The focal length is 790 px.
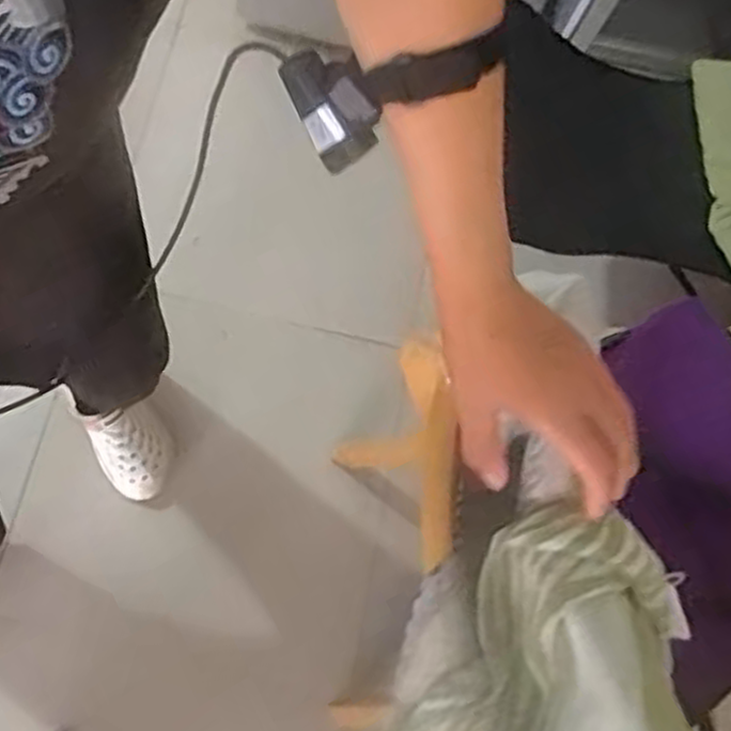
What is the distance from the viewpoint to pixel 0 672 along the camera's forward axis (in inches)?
47.18

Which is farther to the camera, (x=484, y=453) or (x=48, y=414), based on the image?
(x=48, y=414)

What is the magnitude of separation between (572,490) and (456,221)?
0.647ft

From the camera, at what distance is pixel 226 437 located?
1359 mm

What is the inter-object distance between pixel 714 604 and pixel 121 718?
0.873m

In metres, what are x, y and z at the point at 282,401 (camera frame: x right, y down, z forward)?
(-0.159, 0.056, 1.400)

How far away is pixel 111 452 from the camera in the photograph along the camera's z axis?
124.6cm

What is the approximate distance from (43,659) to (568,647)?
0.992 meters

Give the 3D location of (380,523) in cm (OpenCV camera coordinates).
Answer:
(1.1, 25.6, 137.1)

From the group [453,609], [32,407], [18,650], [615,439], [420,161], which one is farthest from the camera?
[32,407]

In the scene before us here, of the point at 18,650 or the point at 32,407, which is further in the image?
the point at 32,407

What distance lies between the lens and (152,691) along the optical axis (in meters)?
1.272

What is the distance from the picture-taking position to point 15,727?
1172 millimetres

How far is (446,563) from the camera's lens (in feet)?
1.874

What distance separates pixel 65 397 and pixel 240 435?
30.8 cm

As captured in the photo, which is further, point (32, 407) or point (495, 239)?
point (32, 407)

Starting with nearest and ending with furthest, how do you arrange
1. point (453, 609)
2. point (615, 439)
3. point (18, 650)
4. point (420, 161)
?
point (420, 161) < point (615, 439) < point (453, 609) < point (18, 650)

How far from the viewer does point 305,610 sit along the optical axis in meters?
1.325

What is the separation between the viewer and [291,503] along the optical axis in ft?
4.516

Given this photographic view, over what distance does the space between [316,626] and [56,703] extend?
0.423 meters

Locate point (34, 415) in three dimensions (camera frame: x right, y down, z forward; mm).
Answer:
(-599, 84, 1349)

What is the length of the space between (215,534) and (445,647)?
32.74 inches

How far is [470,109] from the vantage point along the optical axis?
0.438m
